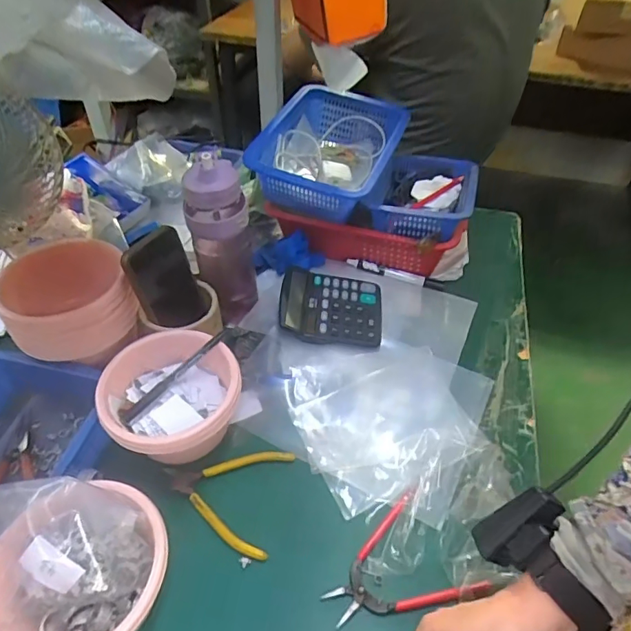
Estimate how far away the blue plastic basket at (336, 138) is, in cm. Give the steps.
Edge pixels: (349, 92), (290, 211)
Actual span across the line of sight ≈ 21.8 cm
Apparent span = √((349 - 290)² + (211 - 92)²) = 133 px
Focal length ≈ 490 px
Depth = focal length · actual span / apparent span = 490 · 21.8 / 133 = 80.3 cm
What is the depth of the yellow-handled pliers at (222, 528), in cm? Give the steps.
Edge pixels: (165, 469), (267, 558)
Actual span across the line of sight ≈ 15.2 cm
Apparent span = √((267 - 165)² + (558 - 469)²) = 135 px
Depth = focal length · actual span / apparent span = 490 · 15.2 / 135 = 55.2 cm
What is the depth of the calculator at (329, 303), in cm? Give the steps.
Edge pixels: (279, 300), (381, 320)
Actual span across the line of sight ≈ 15.2 cm
Apparent span = √((381 - 279)² + (320 - 300)²) = 104 px
Depth = focal length · actual span / apparent span = 490 · 15.2 / 104 = 71.6 cm
